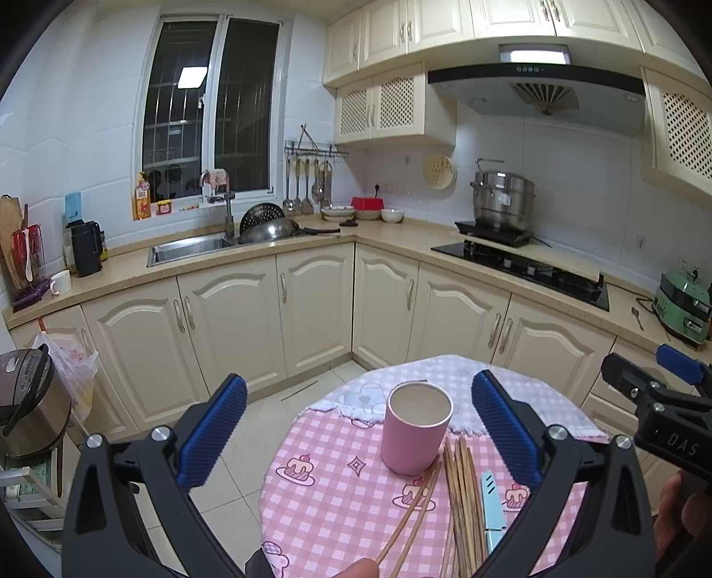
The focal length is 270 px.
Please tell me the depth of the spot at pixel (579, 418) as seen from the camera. 0.36 m.
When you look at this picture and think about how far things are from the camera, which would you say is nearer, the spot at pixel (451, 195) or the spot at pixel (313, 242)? The spot at pixel (313, 242).
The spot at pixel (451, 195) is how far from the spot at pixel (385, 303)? 0.78 m.
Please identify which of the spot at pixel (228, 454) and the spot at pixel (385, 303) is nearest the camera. The spot at pixel (228, 454).
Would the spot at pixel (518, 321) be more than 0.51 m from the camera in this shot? Yes.
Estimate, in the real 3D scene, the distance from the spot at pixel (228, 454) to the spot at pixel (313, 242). 1.04 m.
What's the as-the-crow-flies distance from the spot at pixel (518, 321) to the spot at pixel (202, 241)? 1.45 m.
